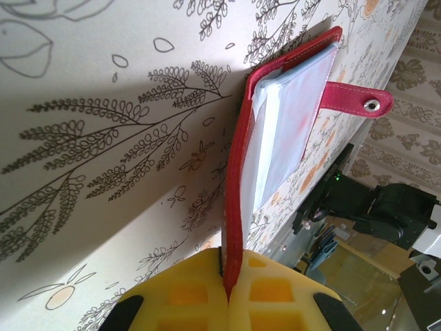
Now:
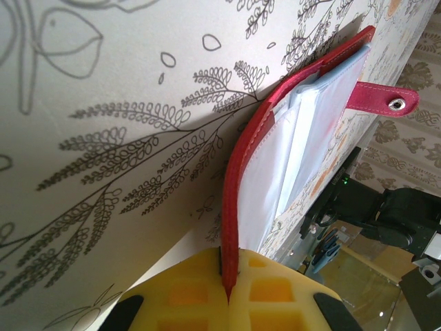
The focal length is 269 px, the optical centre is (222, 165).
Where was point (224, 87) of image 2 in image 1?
[182, 85]
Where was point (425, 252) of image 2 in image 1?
[413, 245]
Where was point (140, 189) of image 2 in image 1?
[104, 176]
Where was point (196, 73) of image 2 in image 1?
[150, 72]
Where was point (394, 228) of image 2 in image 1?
[384, 223]
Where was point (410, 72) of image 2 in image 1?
[403, 69]
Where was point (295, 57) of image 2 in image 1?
[259, 56]
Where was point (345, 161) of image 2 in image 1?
[337, 158]
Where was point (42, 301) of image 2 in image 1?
[14, 274]
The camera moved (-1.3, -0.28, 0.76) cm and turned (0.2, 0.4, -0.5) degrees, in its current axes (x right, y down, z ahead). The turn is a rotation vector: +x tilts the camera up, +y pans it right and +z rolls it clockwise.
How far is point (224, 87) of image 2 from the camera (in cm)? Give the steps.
In image 1: (182, 85)
Lens distortion: small
Corrected for the turn = (182, 85) rotated by (-0.2, -0.4, 0.5) degrees = (181, 86)
Parallax in x = 181 - 224 = -43 px
Pixels from centre = 181 - 222 = -41 px
Depth = (focal length * move right - pixels from centre * move ahead) / parallax = (269 * (-1.3) - (-41) * 0.76) / (-43) = (-349.7 - (-31.16)) / (-43) = -318.54 / (-43) = 7.4 cm
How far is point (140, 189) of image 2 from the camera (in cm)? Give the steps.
In image 1: (104, 176)
Lens distortion: small
Corrected for the turn = (104, 176) rotated by (-0.2, -0.4, 0.5) degrees = (102, 176)
Parallax in x = 102 - 140 = -38 px
Pixels from centre = 102 - 222 = -120 px
Depth = (focal length * move right - pixels from centre * move ahead) / parallax = (269 * (-1.3) - (-120) * 0.76) / (-38) = (-349.7 - (-91.2)) / (-38) = -258.5 / (-38) = 6.8 cm
